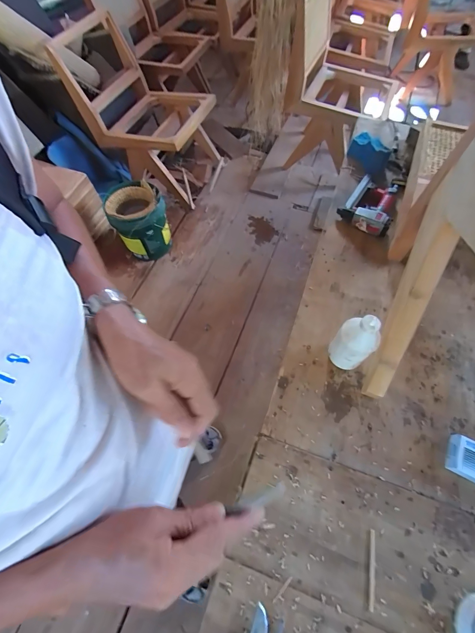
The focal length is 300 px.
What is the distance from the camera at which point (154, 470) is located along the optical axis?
1.112 feet

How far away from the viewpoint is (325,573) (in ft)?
1.605

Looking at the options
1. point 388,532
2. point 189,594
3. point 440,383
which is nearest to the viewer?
point 388,532

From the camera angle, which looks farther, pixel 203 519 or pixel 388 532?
pixel 388 532

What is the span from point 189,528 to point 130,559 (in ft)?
0.161

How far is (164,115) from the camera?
2.165 m

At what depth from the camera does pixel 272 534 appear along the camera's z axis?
1.696 ft

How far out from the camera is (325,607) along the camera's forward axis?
18.57 inches

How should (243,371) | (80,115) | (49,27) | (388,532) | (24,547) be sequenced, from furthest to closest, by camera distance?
(49,27) → (80,115) → (243,371) → (388,532) → (24,547)

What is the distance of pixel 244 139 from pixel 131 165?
97.6 cm

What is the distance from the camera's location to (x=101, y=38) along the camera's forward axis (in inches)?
70.23

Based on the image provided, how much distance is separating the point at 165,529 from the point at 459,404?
629mm

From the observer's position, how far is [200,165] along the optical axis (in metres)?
2.252

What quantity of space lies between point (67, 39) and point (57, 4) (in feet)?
0.849

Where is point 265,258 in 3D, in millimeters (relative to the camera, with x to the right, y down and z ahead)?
(169, -343, 1751)

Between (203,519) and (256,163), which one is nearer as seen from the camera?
(203,519)

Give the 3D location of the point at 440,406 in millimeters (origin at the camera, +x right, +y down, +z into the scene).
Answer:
(420, 184, 611)

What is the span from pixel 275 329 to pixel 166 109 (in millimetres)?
1782

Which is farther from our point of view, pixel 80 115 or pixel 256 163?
pixel 256 163

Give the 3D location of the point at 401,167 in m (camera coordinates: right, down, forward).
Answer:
(0.536, -0.488, 0.954)

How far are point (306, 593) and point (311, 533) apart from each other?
0.255ft

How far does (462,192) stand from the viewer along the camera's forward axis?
427 mm

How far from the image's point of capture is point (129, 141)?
1.699m
